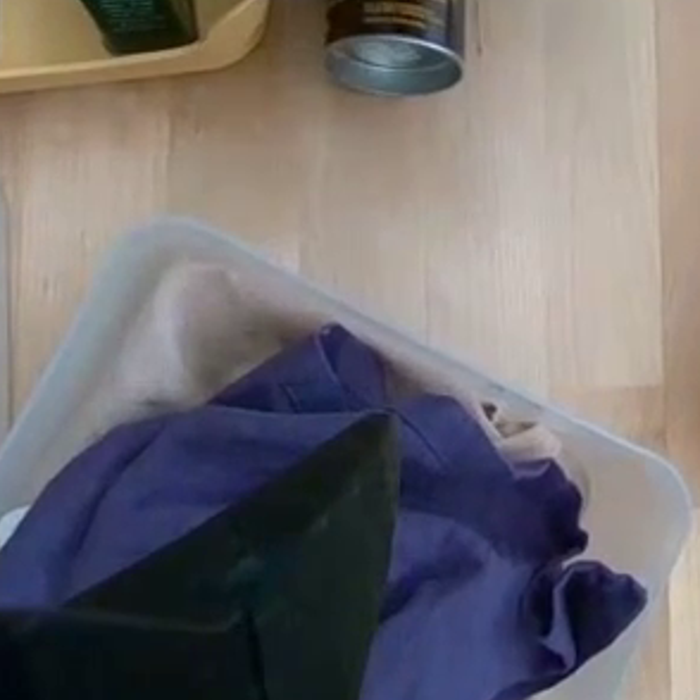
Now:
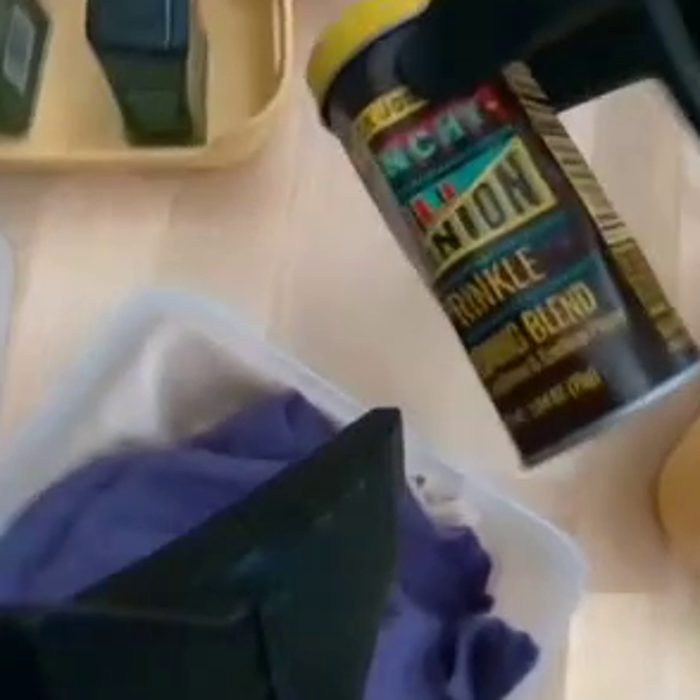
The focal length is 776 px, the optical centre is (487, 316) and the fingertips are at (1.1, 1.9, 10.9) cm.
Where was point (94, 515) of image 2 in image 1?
[121, 491]
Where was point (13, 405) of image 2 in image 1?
[26, 367]
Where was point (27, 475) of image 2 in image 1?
[48, 449]
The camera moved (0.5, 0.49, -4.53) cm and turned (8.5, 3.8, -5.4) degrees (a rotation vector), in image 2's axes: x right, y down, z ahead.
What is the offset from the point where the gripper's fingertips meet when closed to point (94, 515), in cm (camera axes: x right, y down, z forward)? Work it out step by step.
In image 1: (121, 491)
Lens distortion: small
Corrected for the turn = (121, 491) rotated by (-8.5, -3.8, 5.4) degrees = (16, 584)
Parallax in x = 16 - 94 = -78 px
Pixels from centre = 16 - 487 = -471 px
Depth = (focal length * move right - pixels from centre * move ahead) / parallax = (776 * 0.5 - (-471) * (-4.53)) / (-78) = (388 - 2133.63) / (-78) = -1745.63 / (-78) = 22.4 cm
Right of the camera = (x - centre x) * depth / focal length = (94 - 487) * 22.4 / 776 = -11.3 cm
Down from the camera = (y - centre y) * depth / focal length = (515 - 316) * 22.4 / 776 = 5.7 cm
From the fingertips = (right, down, depth) - fingertips = (-11.3, 5.7, 22.4) - (1.1, 1.9, 10.9) = (-12.4, 3.8, 11.5) cm
Is that point where the fingertips would close? no
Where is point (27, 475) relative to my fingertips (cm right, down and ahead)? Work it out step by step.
In image 1: (48, 449)
Lens distortion: small
Corrected for the turn = (48, 449) rotated by (-8.5, -3.8, 5.4) degrees = (-57, 531)
Parallax in x = -57 - 27 = -84 px
Pixels from centre = -57 - 487 = -544 px
Depth = (focal length * move right - pixels from centre * move ahead) / parallax = (776 * 0.5 - (-544) * (-4.53)) / (-84) = (388 - 2464.32) / (-84) = -2076.32 / (-84) = 24.7 cm
Right of the camera = (x - centre x) * depth / focal length = (27 - 487) * 24.7 / 776 = -14.6 cm
Down from the camera = (y - centre y) * depth / focal length = (475 - 316) * 24.7 / 776 = 5.1 cm
From the fingertips = (right, down, depth) - fingertips = (-14.6, 5.1, 24.7) - (1.1, 1.9, 10.9) = (-15.7, 3.2, 13.8) cm
Is that point where the fingertips would close? no
